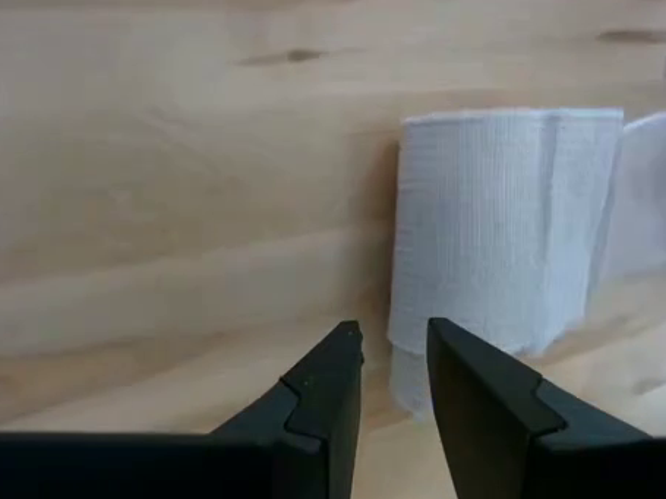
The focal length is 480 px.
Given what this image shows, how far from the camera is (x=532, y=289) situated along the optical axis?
0.579 ft

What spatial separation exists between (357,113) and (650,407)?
264 mm

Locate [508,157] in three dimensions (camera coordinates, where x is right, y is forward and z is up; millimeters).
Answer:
(59, 157, 31)

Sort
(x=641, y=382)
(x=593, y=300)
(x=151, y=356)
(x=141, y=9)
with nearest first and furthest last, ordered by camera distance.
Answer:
(x=141, y=9) < (x=151, y=356) < (x=593, y=300) < (x=641, y=382)

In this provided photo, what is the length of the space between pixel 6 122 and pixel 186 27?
0.166 ft

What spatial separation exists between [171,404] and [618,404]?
0.245 meters

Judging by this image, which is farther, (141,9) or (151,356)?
(151,356)

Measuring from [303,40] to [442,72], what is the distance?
51 mm

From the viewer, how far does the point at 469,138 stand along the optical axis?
0.154m

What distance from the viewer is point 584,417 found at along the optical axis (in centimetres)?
6.1

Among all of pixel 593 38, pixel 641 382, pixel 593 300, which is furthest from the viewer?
pixel 641 382

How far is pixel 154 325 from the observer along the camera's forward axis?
0.145m

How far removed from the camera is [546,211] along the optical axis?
171mm

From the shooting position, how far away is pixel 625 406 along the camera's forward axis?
267 mm

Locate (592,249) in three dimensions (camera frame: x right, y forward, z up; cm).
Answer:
(11.2, 20.0, 0.0)

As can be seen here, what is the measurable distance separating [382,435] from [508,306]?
0.075m

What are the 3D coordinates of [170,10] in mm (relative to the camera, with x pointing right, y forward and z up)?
(-42, 125, 62)

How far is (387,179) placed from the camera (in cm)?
16.4

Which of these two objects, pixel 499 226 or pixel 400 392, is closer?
pixel 499 226

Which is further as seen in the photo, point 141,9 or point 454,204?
point 454,204

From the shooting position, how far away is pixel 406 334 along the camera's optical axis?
0.175 metres

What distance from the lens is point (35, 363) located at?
0.441ft

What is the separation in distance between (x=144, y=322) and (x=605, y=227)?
19.9 cm
